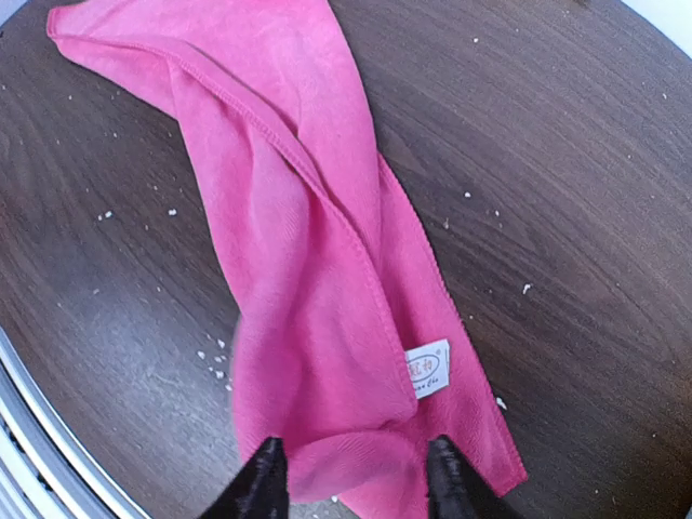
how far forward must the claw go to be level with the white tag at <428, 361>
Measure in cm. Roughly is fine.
Around 7 cm
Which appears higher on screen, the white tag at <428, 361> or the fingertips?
The white tag at <428, 361>
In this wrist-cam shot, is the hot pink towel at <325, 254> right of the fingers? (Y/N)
N
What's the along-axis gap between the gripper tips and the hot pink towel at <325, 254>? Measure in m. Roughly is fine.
Around 0.10 m
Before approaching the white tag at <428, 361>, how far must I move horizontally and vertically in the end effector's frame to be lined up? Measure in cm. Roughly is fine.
Right: 3 cm / down: 2 cm
